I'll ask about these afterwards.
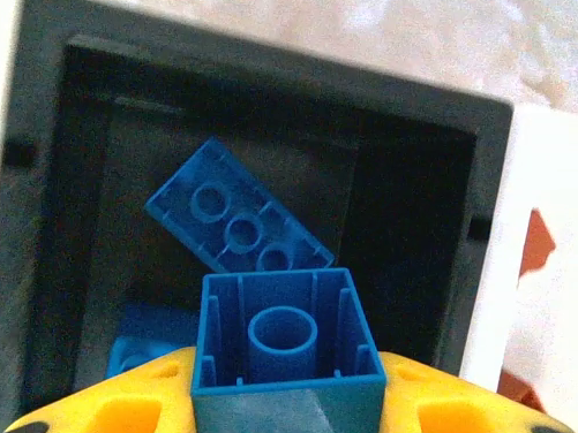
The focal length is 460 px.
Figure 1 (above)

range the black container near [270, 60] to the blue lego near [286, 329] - 6.0 cm.
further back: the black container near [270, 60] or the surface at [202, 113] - The surface at [202, 113].
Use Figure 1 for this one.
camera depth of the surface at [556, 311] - 22.8 cm.
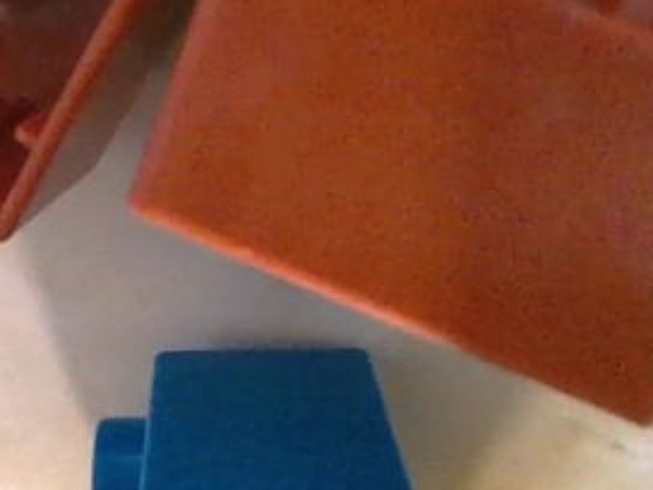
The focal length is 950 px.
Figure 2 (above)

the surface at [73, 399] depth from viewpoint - 9.2 cm.
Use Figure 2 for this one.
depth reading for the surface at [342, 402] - 7.7 cm.
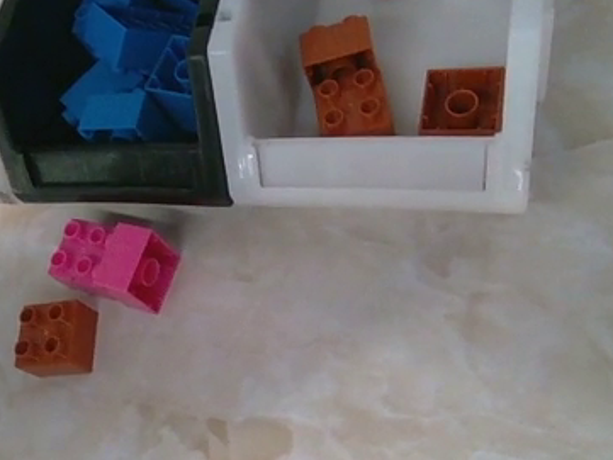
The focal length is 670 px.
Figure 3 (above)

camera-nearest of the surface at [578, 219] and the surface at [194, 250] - The surface at [578, 219].
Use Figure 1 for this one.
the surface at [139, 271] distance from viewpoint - 17.3 cm.
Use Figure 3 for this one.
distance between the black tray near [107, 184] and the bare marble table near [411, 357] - 15.9 cm.
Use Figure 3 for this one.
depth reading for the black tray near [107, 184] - 31.1 cm.
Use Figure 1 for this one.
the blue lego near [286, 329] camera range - 9.3 cm.
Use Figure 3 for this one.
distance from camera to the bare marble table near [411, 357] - 27.3 cm.
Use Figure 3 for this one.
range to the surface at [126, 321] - 31.6 cm.
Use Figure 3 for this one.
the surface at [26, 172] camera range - 31.9 cm.
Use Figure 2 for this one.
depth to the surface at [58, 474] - 9.5 cm.
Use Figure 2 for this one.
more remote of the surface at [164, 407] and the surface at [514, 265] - The surface at [164, 407].
